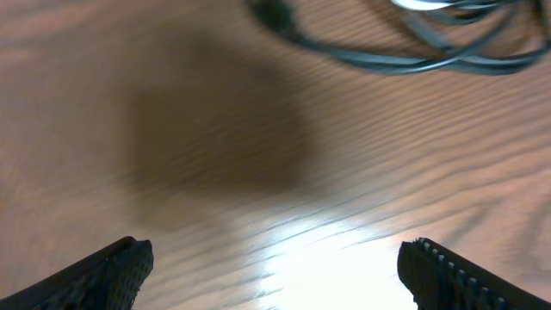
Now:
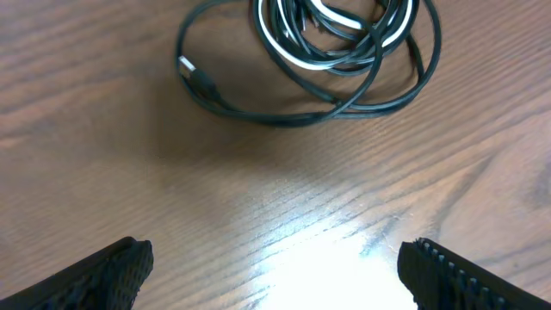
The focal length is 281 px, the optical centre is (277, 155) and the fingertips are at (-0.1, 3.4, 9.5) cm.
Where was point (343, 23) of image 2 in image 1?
out of view
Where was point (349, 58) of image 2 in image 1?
[464, 2]
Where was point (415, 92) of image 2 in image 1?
[541, 55]
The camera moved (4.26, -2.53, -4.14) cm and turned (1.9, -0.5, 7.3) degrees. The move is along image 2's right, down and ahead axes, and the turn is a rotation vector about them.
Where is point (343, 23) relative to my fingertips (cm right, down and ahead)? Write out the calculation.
Same point in image 1: out of view, so can't triangulate
Estimated depth ≈ 20.1 cm
Right of the camera = (x - centre x) · depth / focal length = (343 - 277) · 20.1 / 281 = 4.7 cm
Down from the camera = (y - centre y) · depth / focal length = (23 - 155) · 20.1 / 281 = -9.4 cm
From the fingertips = (right, down, depth) - fingertips = (4.7, -9.4, 20.1) - (-0.1, 3.4, 9.5) = (4.8, -12.8, 10.6) cm
Between the fingers? no
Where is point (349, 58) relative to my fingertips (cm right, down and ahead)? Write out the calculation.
Same point in image 1: (464, 2)
Lens distortion: small
Without the rotation = (464, 2) rotated by (-1.9, 0.5, -7.3) degrees = (444, -9)
Shift in x = 444 - 349 = 95 px
Pixels from centre = 444 - 277 = 167 px
Depth = (focal length · move right - pixels from centre · move ahead) / shift = (281 · 4.26 - 167 · (-4.14)) / 95 = (1197.06 - (-691.38)) / 95 = 1888.44 / 95 = 19.9 cm
Right of the camera = (x - centre x) · depth / focal length = (349 - 277) · 19.9 / 281 = 5.1 cm
Down from the camera = (y - centre y) · depth / focal length = (58 - 155) · 19.9 / 281 = -6.9 cm
From the fingertips = (right, down, depth) - fingertips = (5.1, -6.9, 19.9) - (-0.1, 3.4, 9.5) = (5.2, -10.3, 10.4) cm
Between the fingers? no
